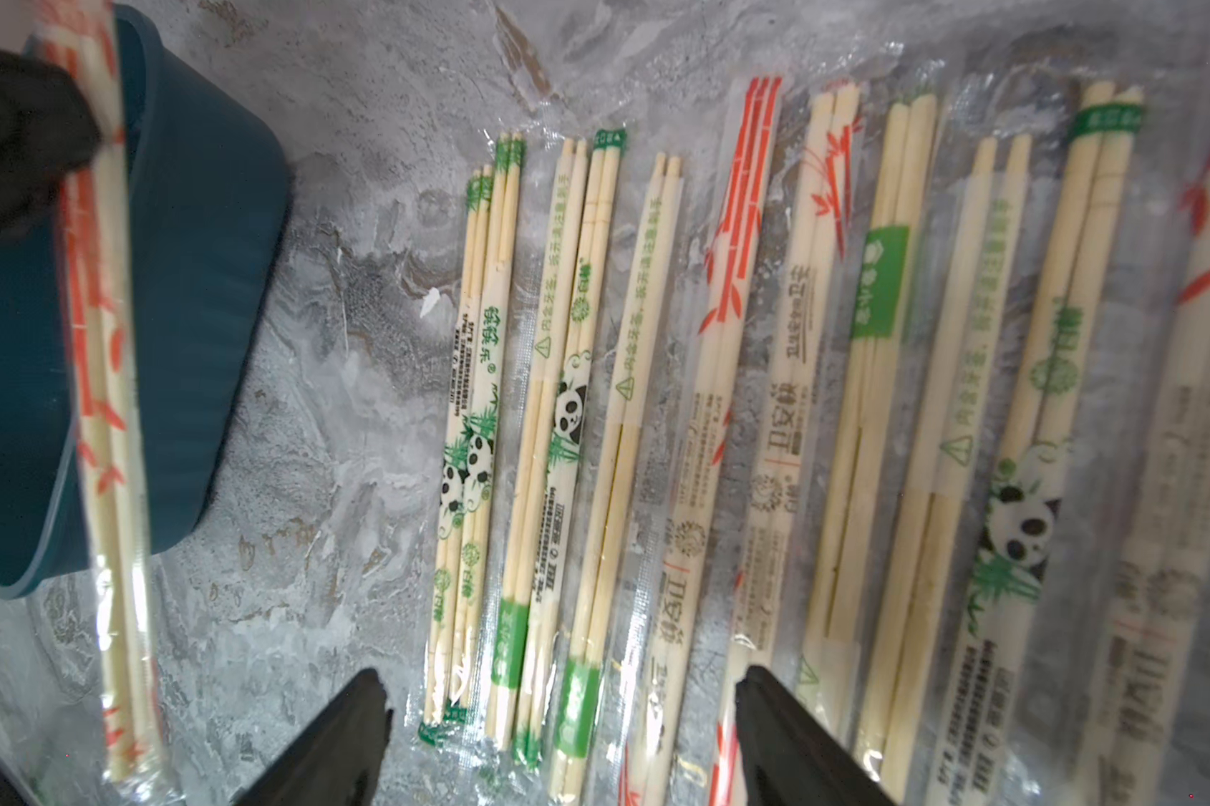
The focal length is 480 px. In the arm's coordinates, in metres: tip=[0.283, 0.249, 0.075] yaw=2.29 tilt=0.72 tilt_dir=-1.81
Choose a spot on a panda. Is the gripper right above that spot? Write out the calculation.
Panda: at (1019, 520)
Spot straight below the gripper: (653, 623)
Offset right in the picture: about 0.086 m
Offset up in the picture: about 0.033 m
Picture right, in the arm's axes = (cos(yaw), sin(yaw)) = (cos(2.29), sin(2.29)) = (-0.659, 0.752)
Picture up, in the arm's axes = (-sin(yaw), cos(yaw)) = (-0.752, -0.659)
Move = offset right * picture right + offset up * picture up = 0.086 * (-0.659, 0.752) + 0.033 * (-0.752, -0.659) = (-0.081, 0.043) m
Target = tip + move = (0.283, 0.249) + (-0.081, 0.043) = (0.202, 0.292) m
Distance to move = sqrt((-0.081)^2 + 0.043^2) = 0.092 m
Lined up (within 0.02 m)? 0.092 >= 0.02, so no
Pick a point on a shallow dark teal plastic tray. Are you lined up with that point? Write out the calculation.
Shallow dark teal plastic tray: at (208, 170)
Spot straight below the gripper: (653, 623)
Offset right in the picture: about -0.181 m
Offset up in the picture: about 0.161 m
Picture right, in the arm's axes = (cos(yaw), sin(yaw)) = (cos(2.29), sin(2.29)) = (-0.659, 0.752)
Picture up, in the arm's axes = (-sin(yaw), cos(yaw)) = (-0.752, -0.659)
Move = offset right * picture right + offset up * picture up = -0.181 * (-0.659, 0.752) + 0.161 * (-0.752, -0.659) = (-0.002, -0.242) m
Target = tip + move = (0.283, 0.249) + (-0.002, -0.242) = (0.281, 0.007) m
Distance to move = sqrt((-0.002)^2 + (-0.242)^2) = 0.242 m
Lined up (within 0.02 m)? 0.242 >= 0.02, so no
